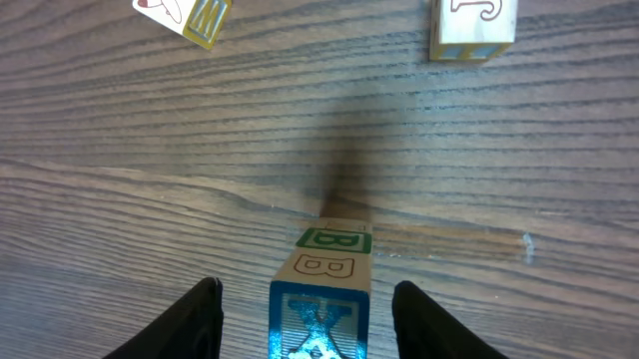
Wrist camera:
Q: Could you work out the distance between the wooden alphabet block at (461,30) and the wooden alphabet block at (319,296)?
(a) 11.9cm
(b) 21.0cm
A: a
